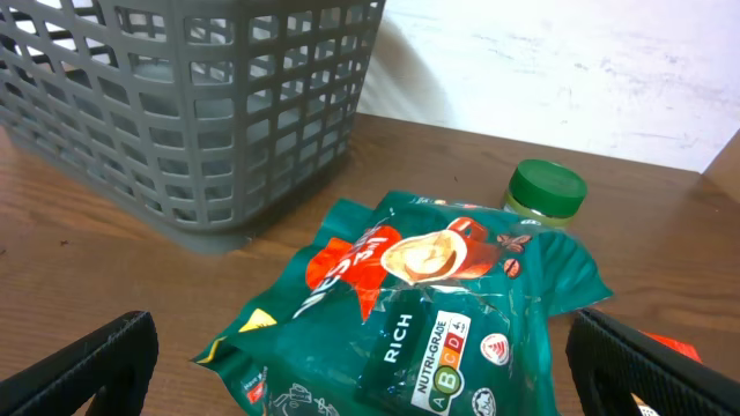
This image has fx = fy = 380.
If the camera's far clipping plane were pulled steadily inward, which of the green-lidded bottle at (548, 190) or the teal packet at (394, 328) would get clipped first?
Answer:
the green-lidded bottle
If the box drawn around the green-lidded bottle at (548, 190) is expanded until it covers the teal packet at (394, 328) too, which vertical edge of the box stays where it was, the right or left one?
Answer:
right
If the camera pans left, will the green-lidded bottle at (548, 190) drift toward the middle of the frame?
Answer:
no
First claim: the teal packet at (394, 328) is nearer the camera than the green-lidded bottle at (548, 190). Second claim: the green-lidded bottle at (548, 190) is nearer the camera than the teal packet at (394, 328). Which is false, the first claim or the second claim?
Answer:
the second claim
